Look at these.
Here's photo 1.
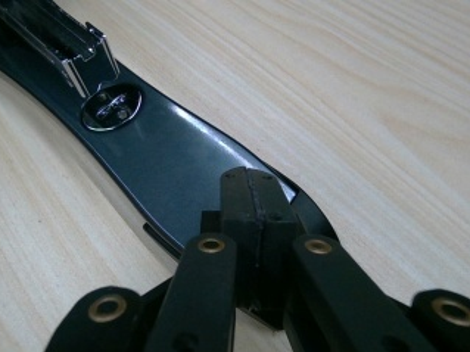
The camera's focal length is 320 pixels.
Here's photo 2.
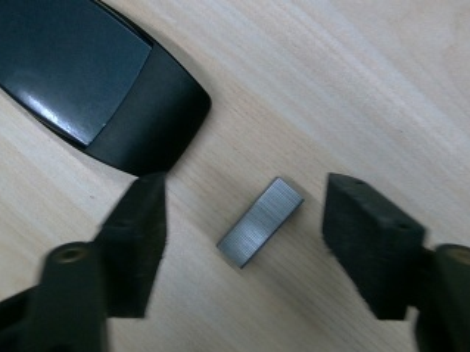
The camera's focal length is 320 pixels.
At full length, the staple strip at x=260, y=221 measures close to 3.6 cm.
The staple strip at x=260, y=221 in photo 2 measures 1.3 cm across.
